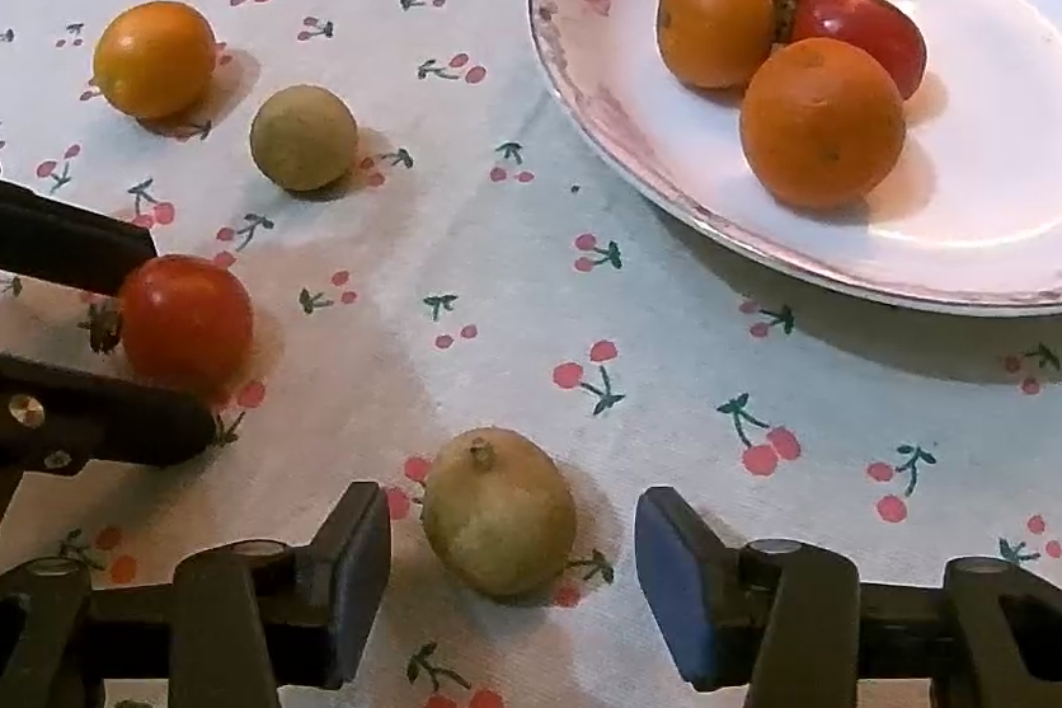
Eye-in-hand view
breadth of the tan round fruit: 2.6 cm.
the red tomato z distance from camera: 18.0 cm.
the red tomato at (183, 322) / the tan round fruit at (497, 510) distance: 8.2 cm.
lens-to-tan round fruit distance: 13.4 cm.
